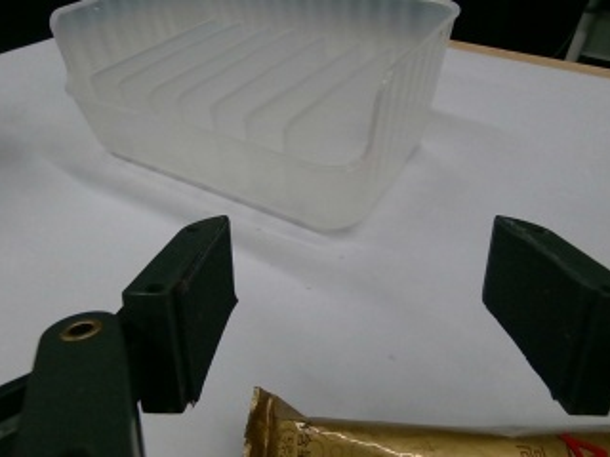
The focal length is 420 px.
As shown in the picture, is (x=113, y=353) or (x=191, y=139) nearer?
(x=113, y=353)

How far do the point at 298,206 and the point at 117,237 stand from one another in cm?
10.9

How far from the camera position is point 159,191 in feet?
0.907

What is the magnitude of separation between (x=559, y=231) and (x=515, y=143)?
0.300ft

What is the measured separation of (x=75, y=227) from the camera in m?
0.256

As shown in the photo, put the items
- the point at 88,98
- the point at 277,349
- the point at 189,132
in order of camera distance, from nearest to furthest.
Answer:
the point at 277,349 < the point at 189,132 < the point at 88,98

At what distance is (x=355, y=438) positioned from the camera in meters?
0.129

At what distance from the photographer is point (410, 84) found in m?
0.211

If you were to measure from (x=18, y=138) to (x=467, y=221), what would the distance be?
34.3cm

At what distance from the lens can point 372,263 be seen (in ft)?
0.726

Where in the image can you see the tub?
[264, 105]

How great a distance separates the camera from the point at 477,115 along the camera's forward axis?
0.327m

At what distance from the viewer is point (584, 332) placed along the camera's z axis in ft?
0.220

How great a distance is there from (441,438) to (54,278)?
206 mm

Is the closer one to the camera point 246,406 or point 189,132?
point 246,406

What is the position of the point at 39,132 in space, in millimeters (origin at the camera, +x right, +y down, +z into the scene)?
(-213, -77, 340)

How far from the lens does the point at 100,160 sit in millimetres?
306

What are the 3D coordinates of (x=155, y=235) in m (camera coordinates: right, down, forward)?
(-0.087, 0.004, 0.247)
